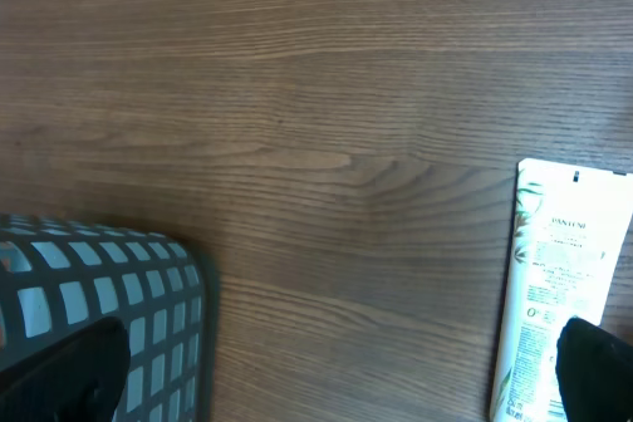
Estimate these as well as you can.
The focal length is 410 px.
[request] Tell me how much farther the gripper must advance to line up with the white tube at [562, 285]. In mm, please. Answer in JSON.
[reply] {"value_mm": 147}
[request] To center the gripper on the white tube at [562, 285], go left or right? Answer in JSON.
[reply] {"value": "right"}
